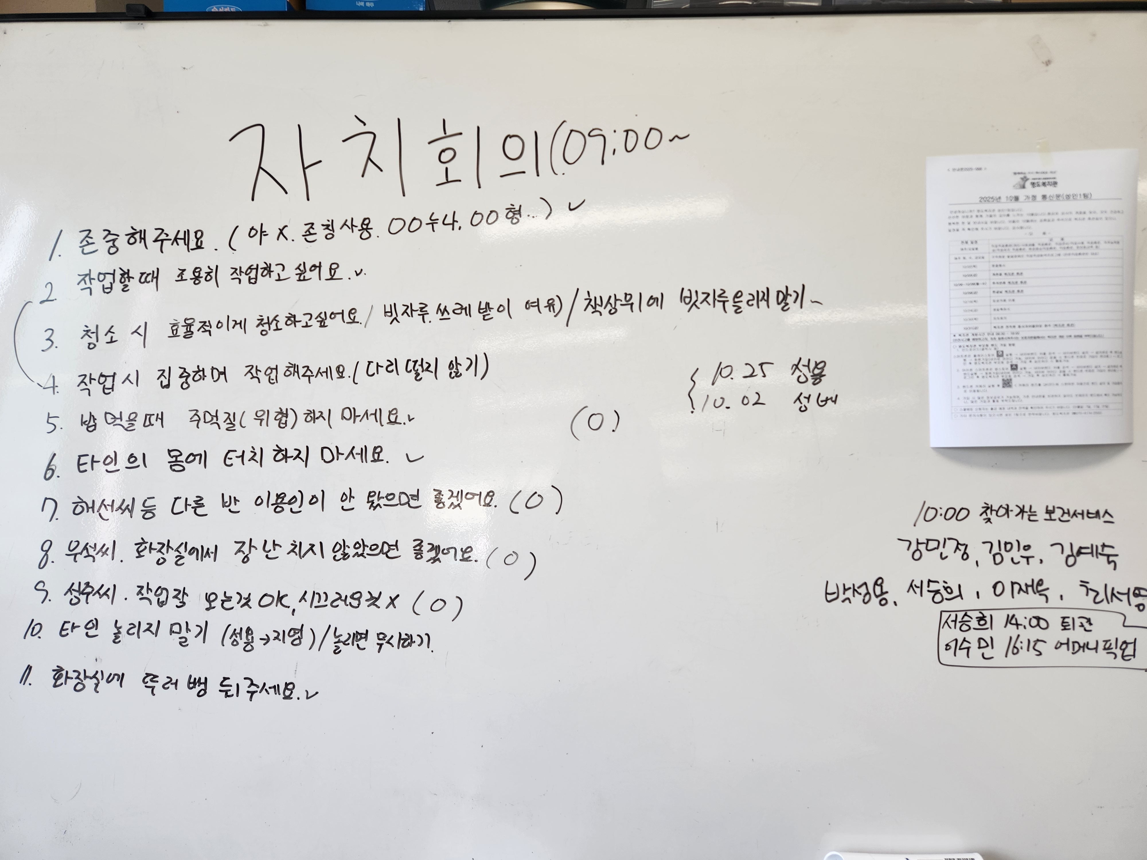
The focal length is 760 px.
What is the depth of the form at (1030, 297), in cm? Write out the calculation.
Opposite edges: (1030, 154), (1030, 445)
Physical size ≈ 29.4 cm
Size in pixels = 445 − 154 = 291 px
Depth = focal length × physical size ÷ size in pixels = 760 × 29.4 ÷ 291 = 76.8 cm
